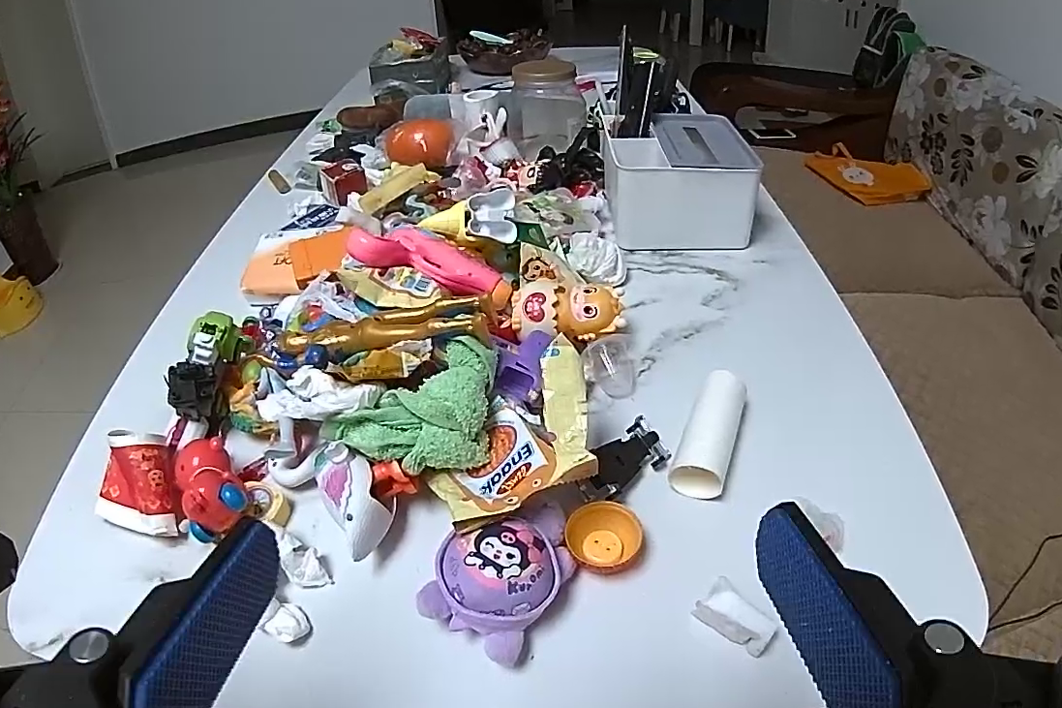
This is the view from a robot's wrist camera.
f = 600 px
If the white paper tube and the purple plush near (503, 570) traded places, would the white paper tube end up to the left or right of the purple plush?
Left
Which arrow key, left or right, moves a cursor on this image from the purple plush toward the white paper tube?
Right
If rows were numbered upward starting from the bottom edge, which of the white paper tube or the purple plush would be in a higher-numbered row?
The white paper tube
